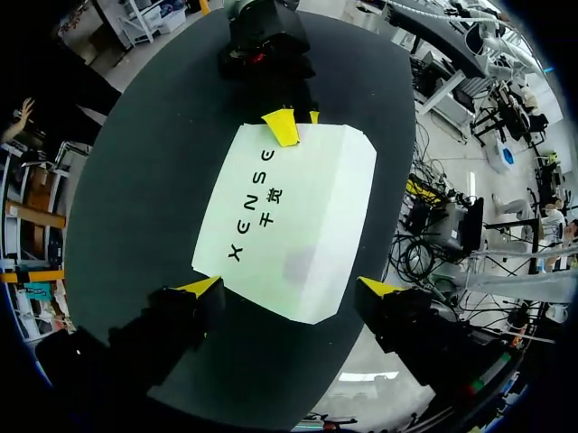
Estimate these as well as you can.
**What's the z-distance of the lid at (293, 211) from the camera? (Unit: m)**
0.169 meters

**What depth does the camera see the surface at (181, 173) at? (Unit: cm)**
25.5 centimeters

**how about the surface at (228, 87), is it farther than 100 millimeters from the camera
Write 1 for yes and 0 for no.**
1

